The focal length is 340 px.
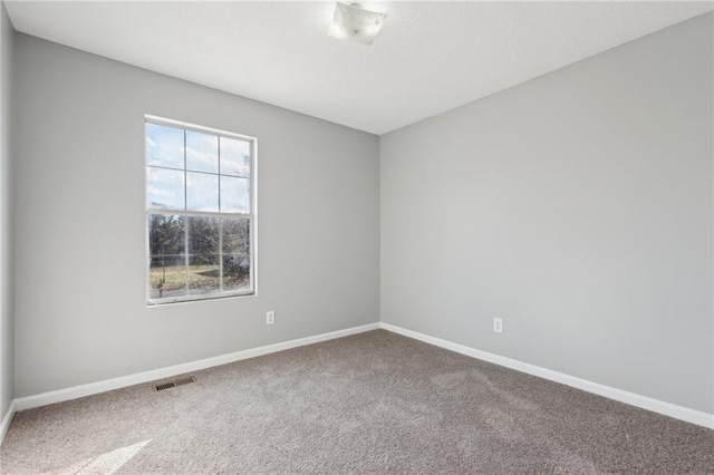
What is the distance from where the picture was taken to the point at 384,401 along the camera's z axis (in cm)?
244

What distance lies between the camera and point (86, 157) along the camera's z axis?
252cm

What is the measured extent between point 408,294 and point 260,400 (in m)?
2.13

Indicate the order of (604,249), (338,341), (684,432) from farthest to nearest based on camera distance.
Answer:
1. (338,341)
2. (604,249)
3. (684,432)

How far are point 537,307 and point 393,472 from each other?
1.90 m

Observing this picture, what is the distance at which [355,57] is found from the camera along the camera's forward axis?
8.46 ft

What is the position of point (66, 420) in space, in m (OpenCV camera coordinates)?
(-1.83, 1.15, 2.17)

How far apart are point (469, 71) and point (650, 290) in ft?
6.74

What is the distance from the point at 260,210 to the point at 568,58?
288 cm

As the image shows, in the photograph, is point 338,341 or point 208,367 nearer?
point 208,367

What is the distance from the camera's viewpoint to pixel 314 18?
2.15 meters

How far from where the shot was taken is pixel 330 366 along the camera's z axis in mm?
3115

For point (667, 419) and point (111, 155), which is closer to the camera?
point (667, 419)

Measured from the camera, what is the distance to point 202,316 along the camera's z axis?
3062 mm

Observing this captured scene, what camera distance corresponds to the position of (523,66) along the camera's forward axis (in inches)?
106

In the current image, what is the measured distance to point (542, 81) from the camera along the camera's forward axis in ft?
9.35

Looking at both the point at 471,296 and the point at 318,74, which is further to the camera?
the point at 471,296

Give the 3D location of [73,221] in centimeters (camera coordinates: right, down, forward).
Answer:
(-204, -12, 247)

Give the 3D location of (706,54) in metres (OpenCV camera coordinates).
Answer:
(2.12, -1.11, 2.09)

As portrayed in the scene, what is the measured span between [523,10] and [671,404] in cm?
264

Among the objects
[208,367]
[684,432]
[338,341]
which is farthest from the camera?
[338,341]

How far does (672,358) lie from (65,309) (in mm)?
4122

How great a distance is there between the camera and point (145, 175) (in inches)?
109
